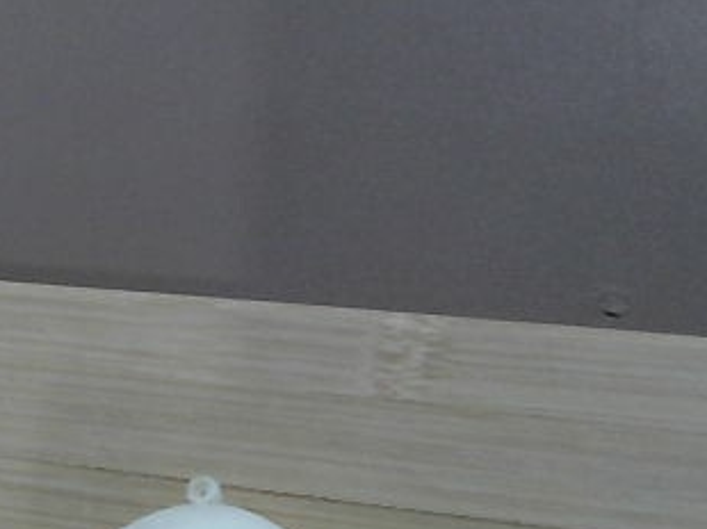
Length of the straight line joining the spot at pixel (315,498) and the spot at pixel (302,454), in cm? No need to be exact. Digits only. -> 1
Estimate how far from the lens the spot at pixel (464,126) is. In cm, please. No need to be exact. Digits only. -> 25
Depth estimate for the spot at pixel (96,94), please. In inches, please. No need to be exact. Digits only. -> 11
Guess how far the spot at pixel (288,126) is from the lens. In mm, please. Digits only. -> 260
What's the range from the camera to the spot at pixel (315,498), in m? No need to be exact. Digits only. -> 0.22
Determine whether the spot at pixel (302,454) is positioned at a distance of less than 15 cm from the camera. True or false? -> False.
